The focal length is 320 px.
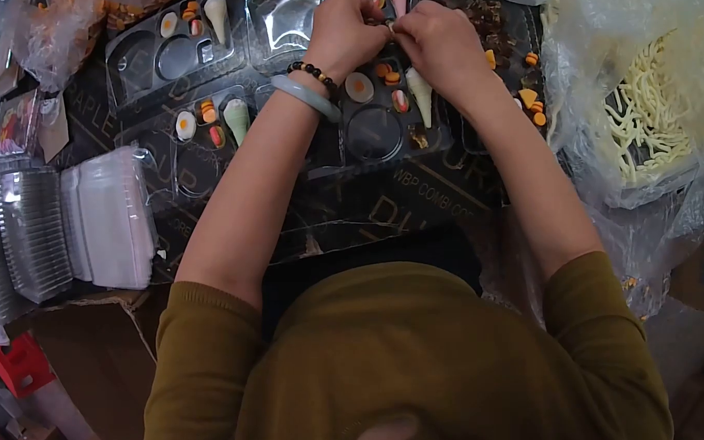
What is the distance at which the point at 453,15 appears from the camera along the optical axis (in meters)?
0.23

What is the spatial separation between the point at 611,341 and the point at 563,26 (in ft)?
1.07

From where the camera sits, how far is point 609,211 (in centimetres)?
38.3

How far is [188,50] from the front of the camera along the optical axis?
32.1 cm

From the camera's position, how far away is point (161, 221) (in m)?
0.36

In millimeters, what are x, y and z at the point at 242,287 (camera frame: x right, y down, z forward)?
(-95, 59, 260)

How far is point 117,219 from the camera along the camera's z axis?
0.35m

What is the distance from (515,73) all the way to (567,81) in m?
0.07

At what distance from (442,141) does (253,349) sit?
0.950ft

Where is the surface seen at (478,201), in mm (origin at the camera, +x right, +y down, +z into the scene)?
(150, -20, 356)

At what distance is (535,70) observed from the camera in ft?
1.06

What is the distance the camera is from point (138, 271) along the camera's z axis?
1.195ft

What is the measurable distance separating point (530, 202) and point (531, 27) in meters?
0.24

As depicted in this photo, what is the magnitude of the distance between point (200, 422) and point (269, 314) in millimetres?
316

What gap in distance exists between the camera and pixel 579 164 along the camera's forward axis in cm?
33.4

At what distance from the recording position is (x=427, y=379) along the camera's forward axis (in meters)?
0.19

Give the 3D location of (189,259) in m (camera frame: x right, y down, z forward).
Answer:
(-0.142, 0.036, 0.250)

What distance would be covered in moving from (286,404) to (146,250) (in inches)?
12.19
